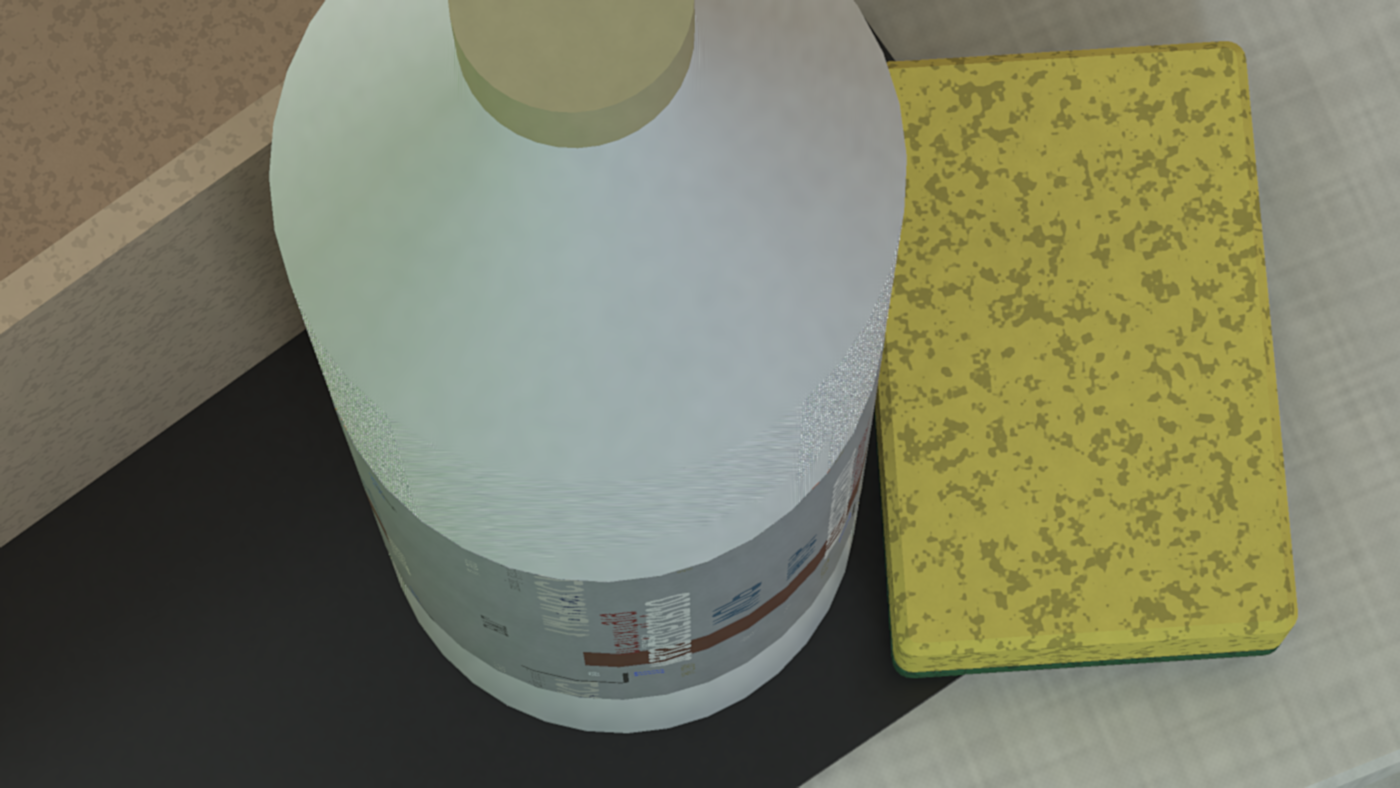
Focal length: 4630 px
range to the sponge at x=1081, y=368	842 millimeters
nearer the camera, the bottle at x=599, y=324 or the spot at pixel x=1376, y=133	the bottle at x=599, y=324
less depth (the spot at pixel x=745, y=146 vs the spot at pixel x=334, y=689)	the spot at pixel x=745, y=146
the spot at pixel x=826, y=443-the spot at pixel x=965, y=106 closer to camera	the spot at pixel x=826, y=443
